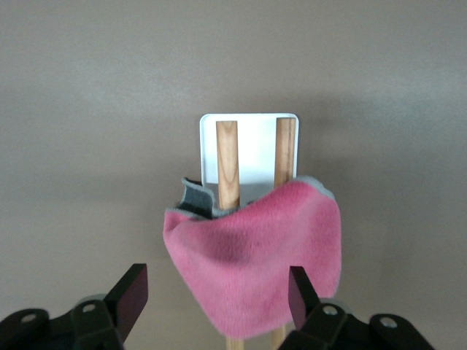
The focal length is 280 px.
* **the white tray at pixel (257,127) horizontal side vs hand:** Right
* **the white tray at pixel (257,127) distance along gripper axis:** 5.9 in
